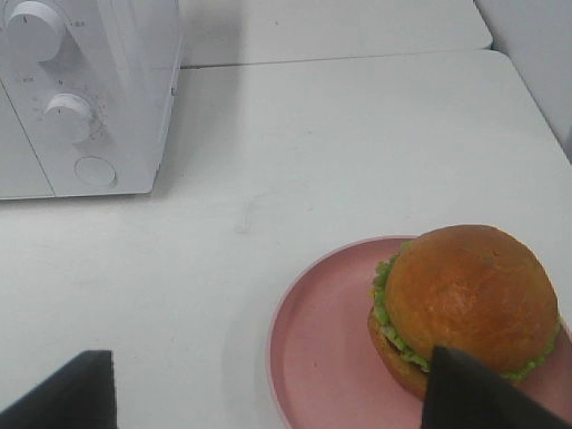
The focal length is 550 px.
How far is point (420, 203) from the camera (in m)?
0.52
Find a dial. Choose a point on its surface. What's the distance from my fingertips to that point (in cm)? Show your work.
Where the fingertips would meet: at (268, 390), depth ≈ 12.0 cm
Dial: at (69, 116), depth ≈ 44.0 cm
Ahead = object depth − fingertip depth = 44.0 − 12.0 = 32.0 cm
Right of the fingertips ≈ -15.6 cm
Down from the fingertips ≈ -13.3 cm
Total distance = √(ahead² + right² + down²) = √(32.0² + (-15.6)² + (-13.3)²) = 38.0 cm
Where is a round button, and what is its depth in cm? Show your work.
Position in the image: (96, 172)
Edge pixels: (75, 172), (115, 172)
Apparent span = 115 − 75 = 40 px
Actual span ≈ 3.6 cm
Distance = focal length × actual span / apparent span = 550 × 3.6 / 40 = 49.5 cm
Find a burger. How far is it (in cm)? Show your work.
Position in the image: (464, 286)
Edge pixels: (368, 322), (554, 294)
Apparent span = √((554 − 368)² + (322 − 294)²) = 188 px
Actual span ≈ 11.9 cm
Distance = focal length × actual span / apparent span = 550 × 11.9 / 188 = 34.8 cm
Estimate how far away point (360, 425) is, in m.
0.38
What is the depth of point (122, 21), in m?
0.45
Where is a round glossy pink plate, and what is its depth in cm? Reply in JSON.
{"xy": [353, 420], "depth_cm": 38.1}
